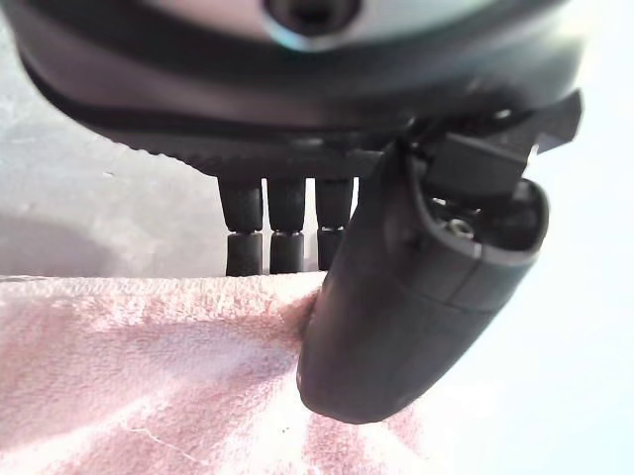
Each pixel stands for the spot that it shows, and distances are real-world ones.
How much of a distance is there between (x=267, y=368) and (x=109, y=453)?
0.062 m

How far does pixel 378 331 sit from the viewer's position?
2.73 inches

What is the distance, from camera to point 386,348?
71 millimetres

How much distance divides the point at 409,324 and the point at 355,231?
0.077ft

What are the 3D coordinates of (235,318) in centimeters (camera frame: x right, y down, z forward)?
(-2.9, 2.4, 10.5)

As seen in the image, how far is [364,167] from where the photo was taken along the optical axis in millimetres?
82

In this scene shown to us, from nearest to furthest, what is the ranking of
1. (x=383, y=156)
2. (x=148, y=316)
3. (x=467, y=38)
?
(x=467, y=38) → (x=383, y=156) → (x=148, y=316)

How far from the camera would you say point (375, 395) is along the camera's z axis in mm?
82

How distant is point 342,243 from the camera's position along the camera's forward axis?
74 millimetres

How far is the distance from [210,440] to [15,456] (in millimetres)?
67

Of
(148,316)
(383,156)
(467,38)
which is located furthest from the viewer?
(148,316)

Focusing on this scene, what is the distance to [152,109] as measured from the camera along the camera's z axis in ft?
0.177

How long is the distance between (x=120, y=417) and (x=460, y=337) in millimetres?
119

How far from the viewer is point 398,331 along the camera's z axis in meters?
0.067

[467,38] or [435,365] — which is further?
[435,365]

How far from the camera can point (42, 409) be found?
0.102m

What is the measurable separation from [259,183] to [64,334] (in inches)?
3.41

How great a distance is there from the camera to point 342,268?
0.072 metres

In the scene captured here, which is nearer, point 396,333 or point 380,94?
point 380,94

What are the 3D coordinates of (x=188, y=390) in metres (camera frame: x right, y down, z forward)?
(-0.048, 0.053, 0.113)

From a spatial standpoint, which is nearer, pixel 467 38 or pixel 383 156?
pixel 467 38

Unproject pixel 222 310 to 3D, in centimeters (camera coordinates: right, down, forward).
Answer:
(-3.3, 2.1, 10.5)

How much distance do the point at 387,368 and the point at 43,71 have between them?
0.309 feet
